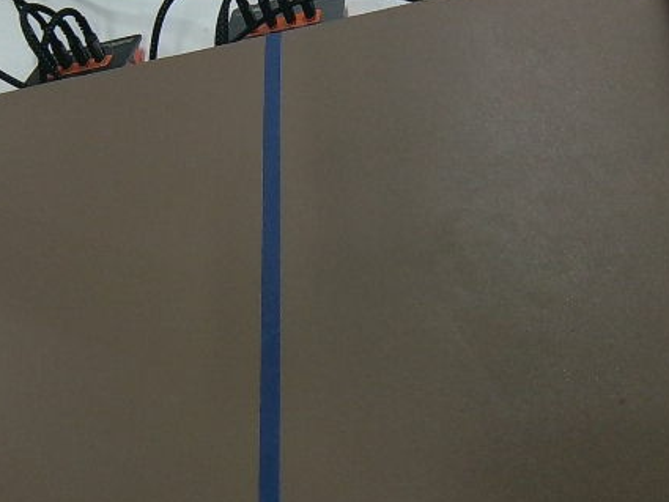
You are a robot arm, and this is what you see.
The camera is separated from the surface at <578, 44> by 382mm.
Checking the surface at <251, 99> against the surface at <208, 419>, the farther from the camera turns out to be the surface at <251, 99>.
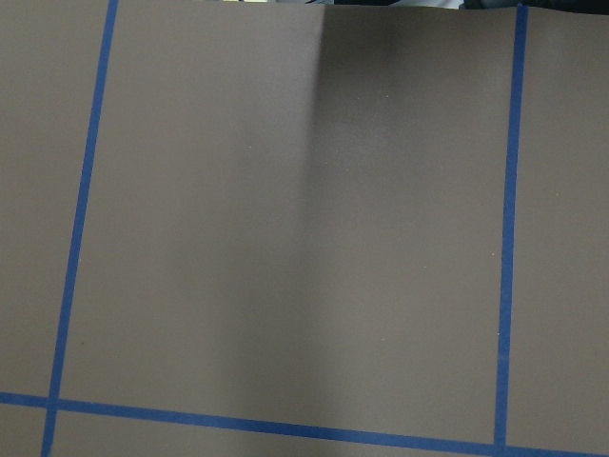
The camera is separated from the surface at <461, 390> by 382mm.
